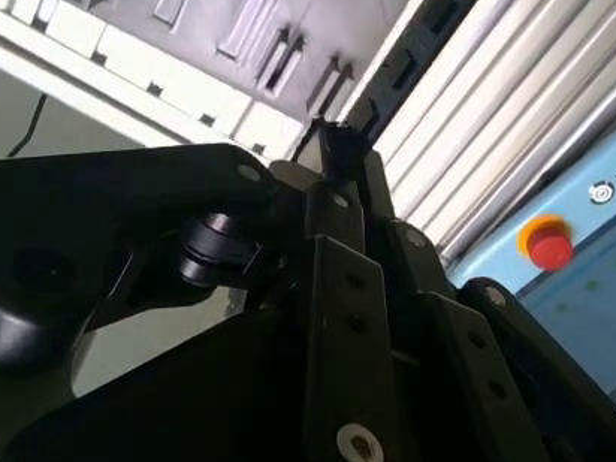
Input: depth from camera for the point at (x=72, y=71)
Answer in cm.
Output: about 38.0 cm
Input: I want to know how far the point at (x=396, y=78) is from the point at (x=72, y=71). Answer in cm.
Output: about 29.8 cm
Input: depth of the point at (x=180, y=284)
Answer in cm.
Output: about 10.8 cm
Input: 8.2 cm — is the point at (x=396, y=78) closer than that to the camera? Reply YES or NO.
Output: NO
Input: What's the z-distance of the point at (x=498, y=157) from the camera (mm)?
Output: about 412 mm
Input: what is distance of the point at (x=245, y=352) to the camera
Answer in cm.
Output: about 8.0 cm
